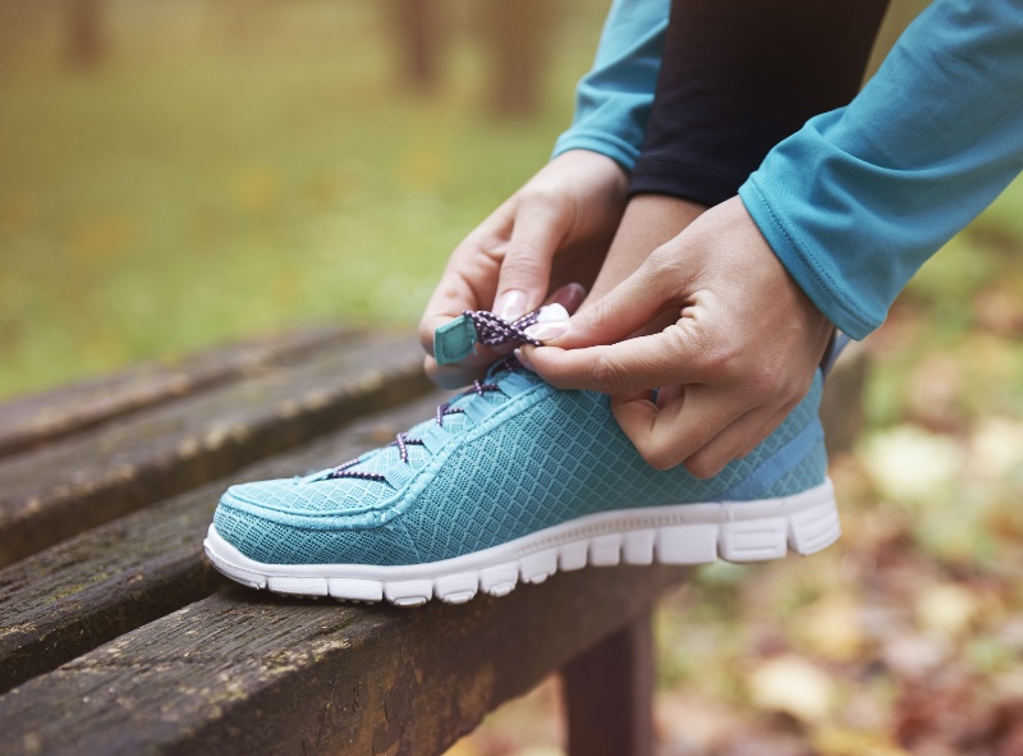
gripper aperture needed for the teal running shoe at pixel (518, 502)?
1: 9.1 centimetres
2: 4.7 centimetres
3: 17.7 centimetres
1: 9.1 centimetres

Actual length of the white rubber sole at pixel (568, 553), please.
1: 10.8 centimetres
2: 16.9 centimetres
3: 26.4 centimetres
3: 26.4 centimetres

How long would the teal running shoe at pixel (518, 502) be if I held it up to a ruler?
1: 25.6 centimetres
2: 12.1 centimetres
1: 25.6 centimetres

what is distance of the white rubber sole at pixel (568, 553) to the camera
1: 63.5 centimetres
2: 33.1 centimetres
1: 63.5 centimetres

